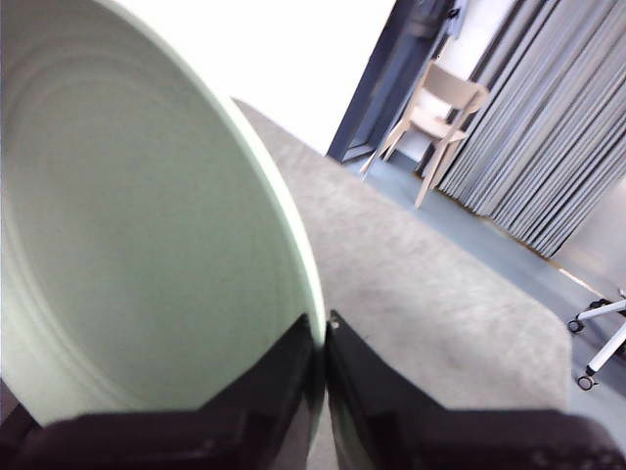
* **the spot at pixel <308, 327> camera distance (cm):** 11.7
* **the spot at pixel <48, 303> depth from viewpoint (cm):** 19.4
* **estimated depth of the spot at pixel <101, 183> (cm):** 15.7
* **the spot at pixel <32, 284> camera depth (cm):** 19.2
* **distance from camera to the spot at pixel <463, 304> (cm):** 65.5
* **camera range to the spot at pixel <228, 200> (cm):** 13.4
